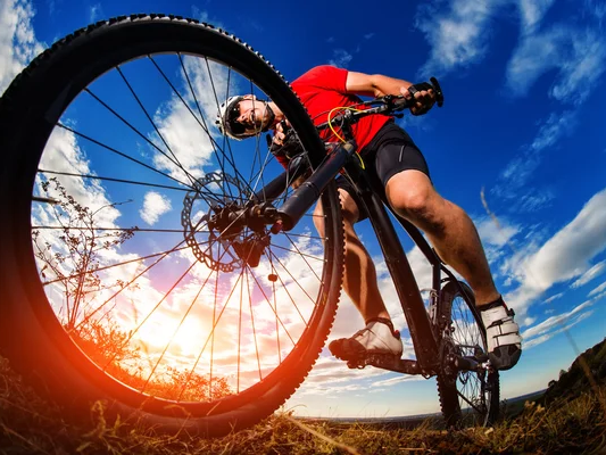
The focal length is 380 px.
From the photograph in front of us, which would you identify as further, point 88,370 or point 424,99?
point 424,99

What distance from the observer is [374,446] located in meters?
1.77

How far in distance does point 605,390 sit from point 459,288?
1610 mm

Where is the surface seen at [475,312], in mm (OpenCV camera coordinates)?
(1777, 868, 3963)

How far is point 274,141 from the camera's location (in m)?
2.36

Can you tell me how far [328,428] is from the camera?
217 centimetres

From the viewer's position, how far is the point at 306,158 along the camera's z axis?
230cm

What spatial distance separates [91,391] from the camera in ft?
3.70

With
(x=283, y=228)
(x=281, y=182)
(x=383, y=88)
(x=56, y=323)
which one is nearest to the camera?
(x=56, y=323)

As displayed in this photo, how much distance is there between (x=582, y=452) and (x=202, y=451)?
1.51 metres

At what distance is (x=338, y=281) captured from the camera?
7.36 feet

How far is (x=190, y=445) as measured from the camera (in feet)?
4.57

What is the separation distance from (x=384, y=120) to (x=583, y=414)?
217 centimetres

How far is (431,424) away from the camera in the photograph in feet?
7.78

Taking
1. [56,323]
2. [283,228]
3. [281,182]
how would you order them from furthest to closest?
1. [281,182]
2. [283,228]
3. [56,323]

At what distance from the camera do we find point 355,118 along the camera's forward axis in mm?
2433

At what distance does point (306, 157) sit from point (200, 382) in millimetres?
1781

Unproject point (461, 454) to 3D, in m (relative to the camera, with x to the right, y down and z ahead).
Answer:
(0.70, 1.00, 1.70)

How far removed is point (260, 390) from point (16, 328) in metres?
1.08

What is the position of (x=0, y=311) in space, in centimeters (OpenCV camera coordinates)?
(-79, 22, 98)

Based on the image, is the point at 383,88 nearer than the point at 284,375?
No

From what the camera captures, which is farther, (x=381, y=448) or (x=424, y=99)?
(x=424, y=99)

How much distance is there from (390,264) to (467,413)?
5.51ft
